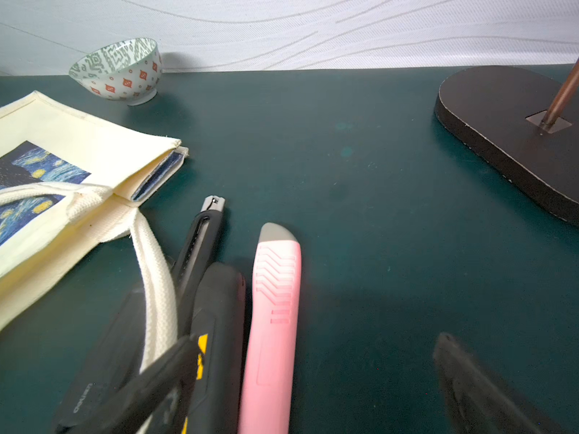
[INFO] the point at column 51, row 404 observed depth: 6 in
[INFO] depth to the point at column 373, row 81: 13 in
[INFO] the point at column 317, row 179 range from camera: 10 in
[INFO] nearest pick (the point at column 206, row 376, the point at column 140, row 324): The point at column 206, row 376
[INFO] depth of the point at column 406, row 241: 7 in
